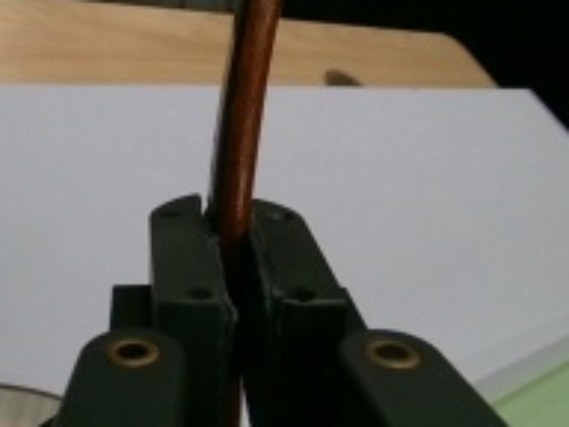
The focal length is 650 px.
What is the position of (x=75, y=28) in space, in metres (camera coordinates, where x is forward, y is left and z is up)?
(0.402, 0.134, 0.120)

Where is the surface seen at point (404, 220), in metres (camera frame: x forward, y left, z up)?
(0.439, -0.075, -0.005)

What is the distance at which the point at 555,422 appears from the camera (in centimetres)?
38.9

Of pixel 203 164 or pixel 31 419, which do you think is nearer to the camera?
pixel 31 419

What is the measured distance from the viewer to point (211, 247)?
0.095 metres

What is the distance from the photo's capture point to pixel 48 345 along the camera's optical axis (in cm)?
23.9

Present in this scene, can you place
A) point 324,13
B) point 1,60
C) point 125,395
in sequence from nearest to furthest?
point 125,395
point 1,60
point 324,13

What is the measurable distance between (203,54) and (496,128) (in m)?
0.283

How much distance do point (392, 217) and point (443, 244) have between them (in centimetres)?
4.0

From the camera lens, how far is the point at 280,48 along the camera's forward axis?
0.540 meters

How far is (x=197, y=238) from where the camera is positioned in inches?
3.81

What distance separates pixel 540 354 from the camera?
0.427 metres

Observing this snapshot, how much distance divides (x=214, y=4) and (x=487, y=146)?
1590 mm

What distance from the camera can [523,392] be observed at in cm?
38.4

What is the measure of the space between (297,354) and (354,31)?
587 millimetres

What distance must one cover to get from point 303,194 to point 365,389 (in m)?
0.326

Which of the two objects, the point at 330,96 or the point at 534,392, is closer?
the point at 534,392

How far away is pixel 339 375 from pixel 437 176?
43.7 cm

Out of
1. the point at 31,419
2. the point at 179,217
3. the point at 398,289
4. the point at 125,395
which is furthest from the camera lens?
the point at 398,289

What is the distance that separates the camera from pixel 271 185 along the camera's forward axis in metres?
0.384

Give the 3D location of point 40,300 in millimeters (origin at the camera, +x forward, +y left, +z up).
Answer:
(249, 99, -36)

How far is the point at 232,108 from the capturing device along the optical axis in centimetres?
9.6

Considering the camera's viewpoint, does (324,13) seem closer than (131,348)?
No
